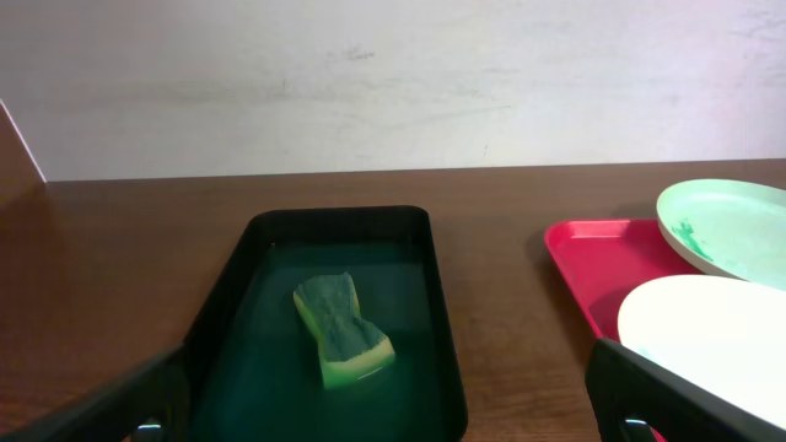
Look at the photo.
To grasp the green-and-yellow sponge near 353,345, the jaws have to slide left.
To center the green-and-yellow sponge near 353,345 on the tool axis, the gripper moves 3.0 cm left and 14.1 cm down.
